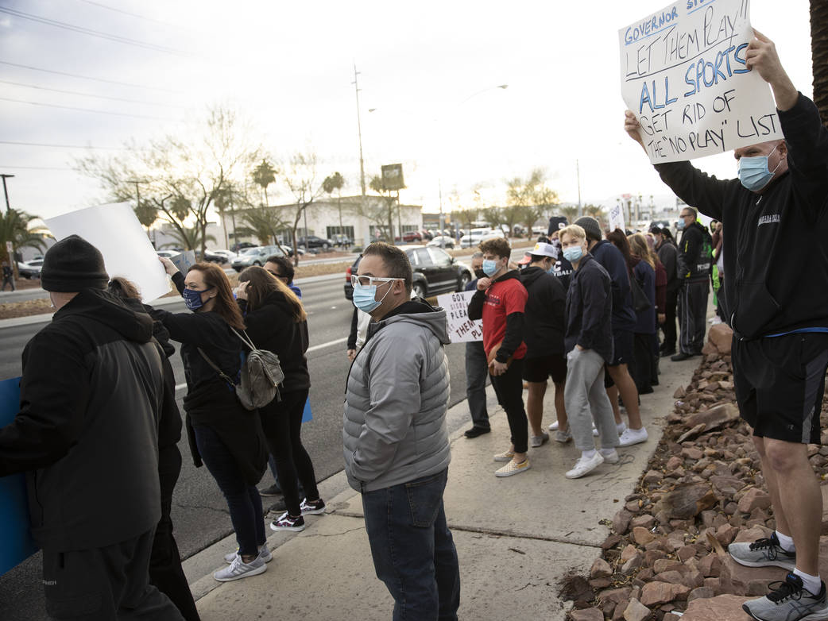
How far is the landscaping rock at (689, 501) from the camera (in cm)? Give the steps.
Edges: (662, 514), (712, 489)
Physical size ~ 34.1 cm
Apparent size = sqrt((712 - 662)**2 + (514 - 489)**2) = 56 px
Focal length ~ 620 px
Distance from the camera = focal length * physical size / apparent size = 620 * 34.1 / 56 = 377.5 cm
